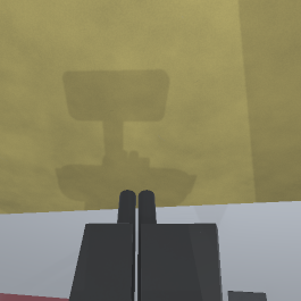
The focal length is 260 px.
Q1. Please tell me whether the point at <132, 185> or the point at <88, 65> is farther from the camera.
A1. The point at <132, 185>

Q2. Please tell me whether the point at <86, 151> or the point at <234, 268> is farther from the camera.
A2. The point at <234, 268>

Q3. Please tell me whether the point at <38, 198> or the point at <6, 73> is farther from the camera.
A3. The point at <38, 198>

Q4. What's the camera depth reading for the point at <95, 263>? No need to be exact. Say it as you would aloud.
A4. Nine centimetres

